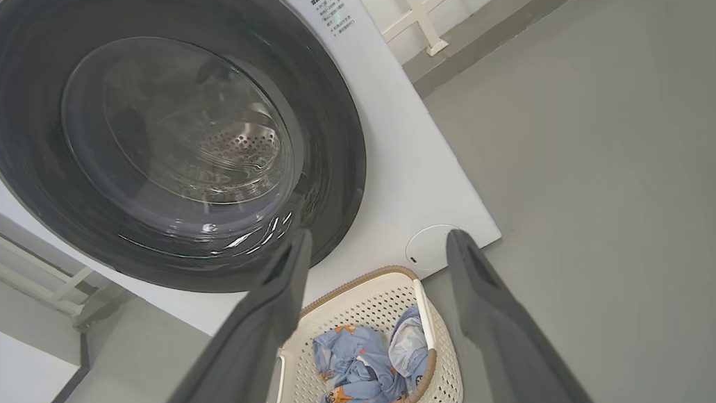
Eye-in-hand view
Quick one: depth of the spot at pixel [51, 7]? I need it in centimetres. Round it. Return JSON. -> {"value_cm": 32}
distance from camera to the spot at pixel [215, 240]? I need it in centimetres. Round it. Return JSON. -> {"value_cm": 54}
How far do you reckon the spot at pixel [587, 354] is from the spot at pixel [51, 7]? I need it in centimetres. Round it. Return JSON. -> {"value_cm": 72}
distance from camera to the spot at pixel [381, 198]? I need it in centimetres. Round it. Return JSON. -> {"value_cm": 53}
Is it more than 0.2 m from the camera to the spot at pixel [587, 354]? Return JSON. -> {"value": true}
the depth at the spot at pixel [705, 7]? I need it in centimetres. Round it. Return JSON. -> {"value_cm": 67}
